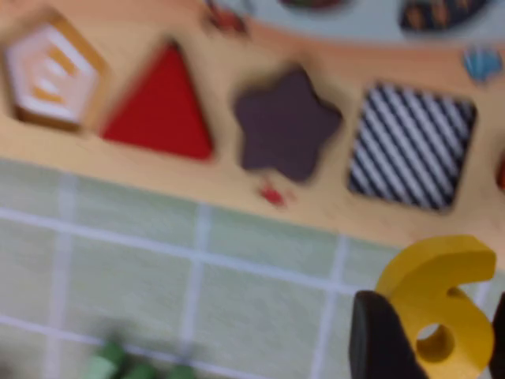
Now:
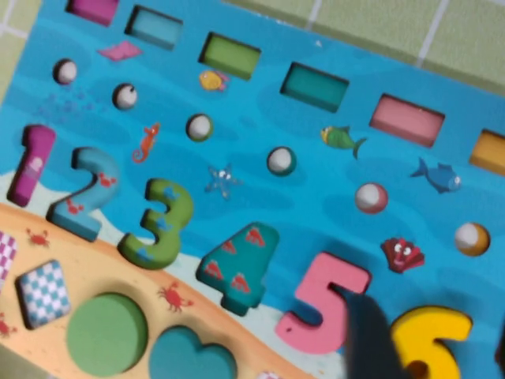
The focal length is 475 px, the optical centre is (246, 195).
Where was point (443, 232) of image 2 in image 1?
out of view
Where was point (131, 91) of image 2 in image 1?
out of view
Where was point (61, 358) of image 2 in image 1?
out of view
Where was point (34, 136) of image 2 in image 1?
out of view
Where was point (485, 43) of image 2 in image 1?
out of view
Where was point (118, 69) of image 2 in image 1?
out of view
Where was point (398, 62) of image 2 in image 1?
out of view
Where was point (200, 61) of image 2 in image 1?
out of view
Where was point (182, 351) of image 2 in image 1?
out of view
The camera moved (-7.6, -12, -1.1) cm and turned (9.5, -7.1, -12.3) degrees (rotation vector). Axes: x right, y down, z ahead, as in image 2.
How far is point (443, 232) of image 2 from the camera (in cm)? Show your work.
Match in image 1: out of view, so can't triangulate
Depth ≈ 17.8 cm
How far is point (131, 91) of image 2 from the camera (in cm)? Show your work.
Match in image 1: out of view, so can't triangulate
Depth ≈ 20.9 cm
